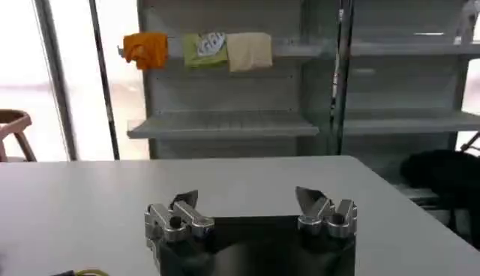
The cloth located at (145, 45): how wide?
The width of the cloth located at (145, 45) is 7.4 inches.
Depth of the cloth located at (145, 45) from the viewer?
Along the camera's viewing axis, the cloth located at (145, 45) is 41.0 inches out.
